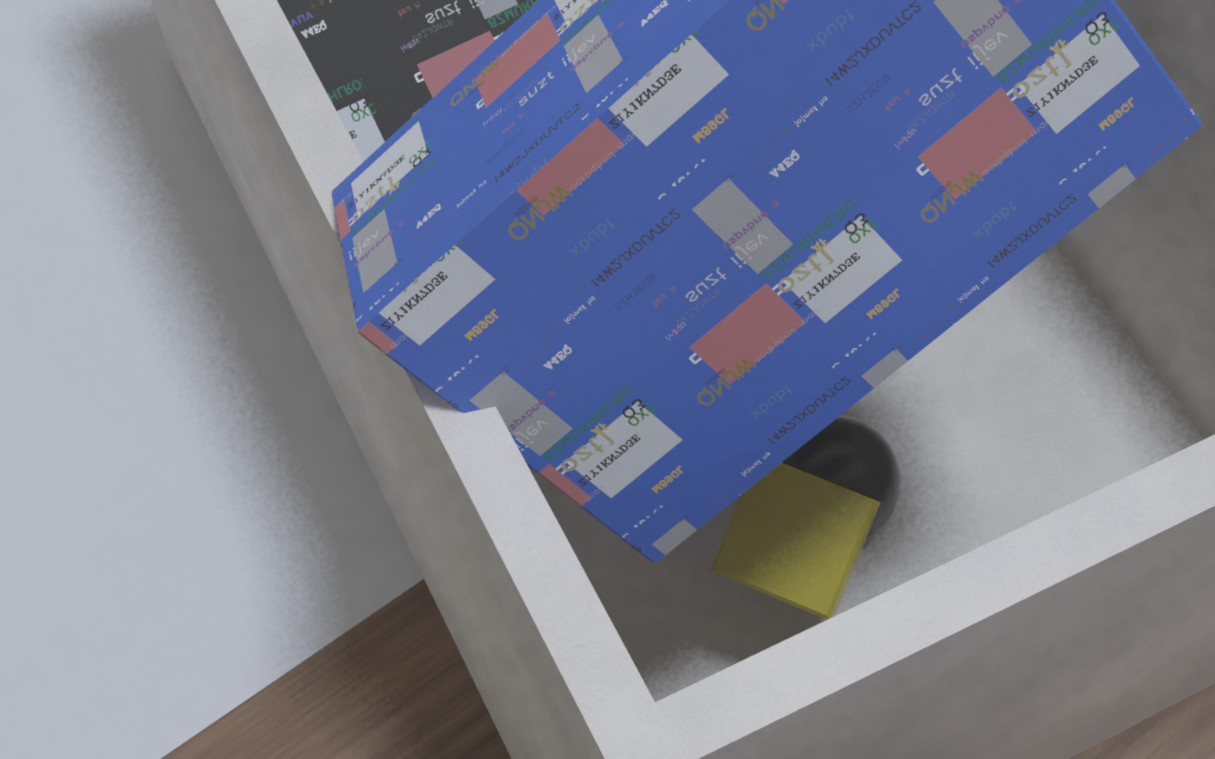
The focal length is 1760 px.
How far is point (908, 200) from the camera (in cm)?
37.6
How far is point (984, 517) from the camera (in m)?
0.554
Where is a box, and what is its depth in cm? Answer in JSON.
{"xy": [730, 219], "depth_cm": 36.9}
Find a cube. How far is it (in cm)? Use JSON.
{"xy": [796, 539], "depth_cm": 48.5}
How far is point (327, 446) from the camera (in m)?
0.573
